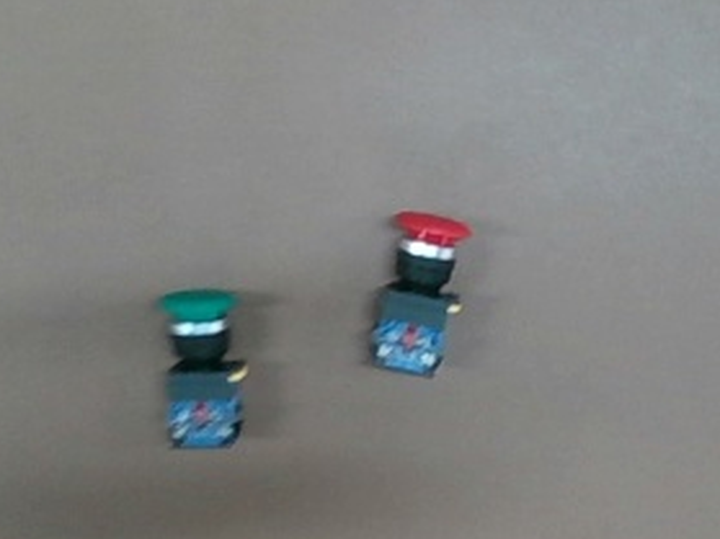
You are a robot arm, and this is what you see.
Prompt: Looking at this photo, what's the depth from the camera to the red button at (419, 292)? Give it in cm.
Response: 51.2 centimetres

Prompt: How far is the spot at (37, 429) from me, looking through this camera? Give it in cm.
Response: 54.7 centimetres

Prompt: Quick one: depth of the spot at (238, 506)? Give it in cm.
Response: 54.4 centimetres

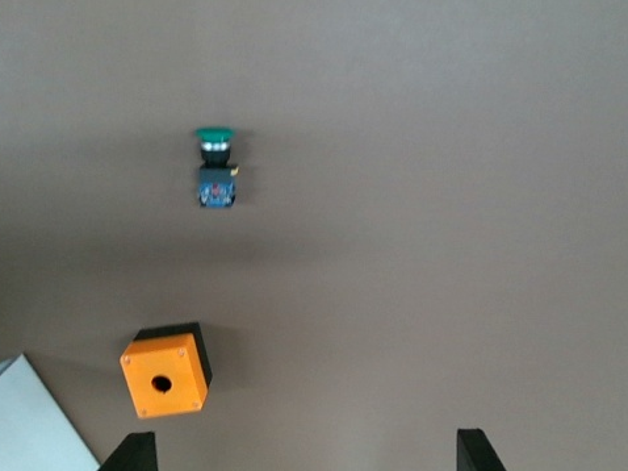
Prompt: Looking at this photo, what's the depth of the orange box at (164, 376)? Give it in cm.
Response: 56.6 centimetres

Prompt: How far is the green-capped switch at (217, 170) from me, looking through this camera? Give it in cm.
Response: 52.2 centimetres

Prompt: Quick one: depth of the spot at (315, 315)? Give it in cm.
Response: 59.4 centimetres

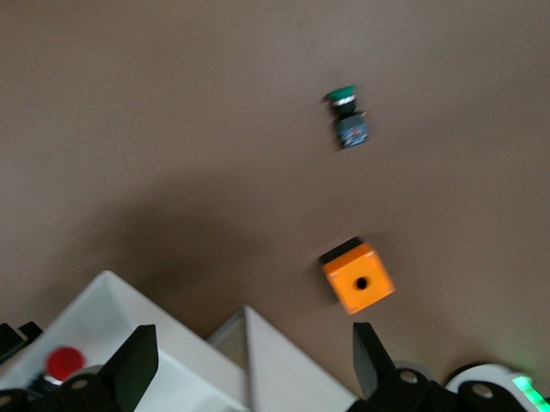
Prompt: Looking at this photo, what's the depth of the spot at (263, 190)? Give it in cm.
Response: 49.1 centimetres

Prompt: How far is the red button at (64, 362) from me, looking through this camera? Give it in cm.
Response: 34.6 centimetres

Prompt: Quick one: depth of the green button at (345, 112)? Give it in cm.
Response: 45.6 centimetres

